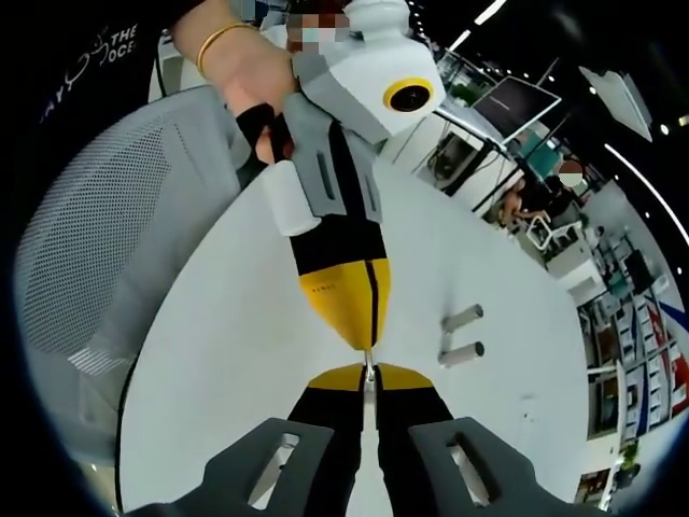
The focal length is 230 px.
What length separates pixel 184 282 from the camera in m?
0.20

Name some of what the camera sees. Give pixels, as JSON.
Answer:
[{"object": "thin cotter pin", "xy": [370, 364]}]

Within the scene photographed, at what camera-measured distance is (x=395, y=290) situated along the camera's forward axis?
313 millimetres

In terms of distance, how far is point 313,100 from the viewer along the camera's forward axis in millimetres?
88

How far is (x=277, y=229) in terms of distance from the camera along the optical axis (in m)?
0.29

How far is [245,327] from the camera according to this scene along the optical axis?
21.1cm

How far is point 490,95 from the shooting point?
548mm

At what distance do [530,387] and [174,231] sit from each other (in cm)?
66.9

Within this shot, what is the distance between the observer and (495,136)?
1.549 feet

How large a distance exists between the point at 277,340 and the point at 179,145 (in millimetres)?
263

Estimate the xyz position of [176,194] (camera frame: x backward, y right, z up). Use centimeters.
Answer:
(-21.3, -23.3, 8.8)

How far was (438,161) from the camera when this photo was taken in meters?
2.32

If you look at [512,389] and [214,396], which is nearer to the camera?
[214,396]

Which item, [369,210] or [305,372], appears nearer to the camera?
[369,210]

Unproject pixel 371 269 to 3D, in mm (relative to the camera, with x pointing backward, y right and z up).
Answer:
(-121, 7, -3)

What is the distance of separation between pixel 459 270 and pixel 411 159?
168.7cm

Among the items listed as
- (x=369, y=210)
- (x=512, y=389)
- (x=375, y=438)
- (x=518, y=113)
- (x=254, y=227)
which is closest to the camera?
(x=369, y=210)

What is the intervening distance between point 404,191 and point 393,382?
0.43 meters
